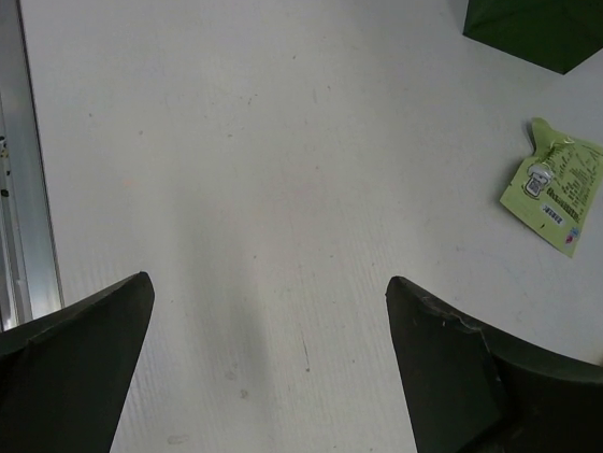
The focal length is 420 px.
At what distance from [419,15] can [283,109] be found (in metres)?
0.16

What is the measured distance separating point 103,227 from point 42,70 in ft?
0.42

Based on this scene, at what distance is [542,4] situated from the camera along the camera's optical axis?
13.55 inches

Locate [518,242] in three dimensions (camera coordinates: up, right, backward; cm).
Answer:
(-1.4, 18.3, -36.0)

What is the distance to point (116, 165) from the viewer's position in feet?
0.99

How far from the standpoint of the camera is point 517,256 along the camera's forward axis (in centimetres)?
35.7

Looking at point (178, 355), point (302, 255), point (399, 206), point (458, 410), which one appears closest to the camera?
point (458, 410)

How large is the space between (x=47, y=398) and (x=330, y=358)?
0.24m

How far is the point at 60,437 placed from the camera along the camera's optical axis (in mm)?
88

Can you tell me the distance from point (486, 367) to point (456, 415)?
21mm

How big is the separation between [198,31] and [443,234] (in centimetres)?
25.6

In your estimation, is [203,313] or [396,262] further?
[396,262]

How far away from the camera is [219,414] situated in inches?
11.05

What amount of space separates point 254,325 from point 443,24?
317 millimetres

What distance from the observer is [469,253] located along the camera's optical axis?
348 millimetres

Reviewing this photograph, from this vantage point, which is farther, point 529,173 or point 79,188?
point 529,173

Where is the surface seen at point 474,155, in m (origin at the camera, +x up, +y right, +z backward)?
(0.061, 0.149, -0.369)

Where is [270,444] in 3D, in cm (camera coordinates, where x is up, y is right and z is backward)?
(-15.0, -2.2, -28.4)

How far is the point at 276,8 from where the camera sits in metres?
0.36

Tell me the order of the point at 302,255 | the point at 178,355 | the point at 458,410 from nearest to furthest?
the point at 458,410
the point at 178,355
the point at 302,255

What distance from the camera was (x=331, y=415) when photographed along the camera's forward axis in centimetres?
29.7

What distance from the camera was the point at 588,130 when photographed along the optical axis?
0.40 metres
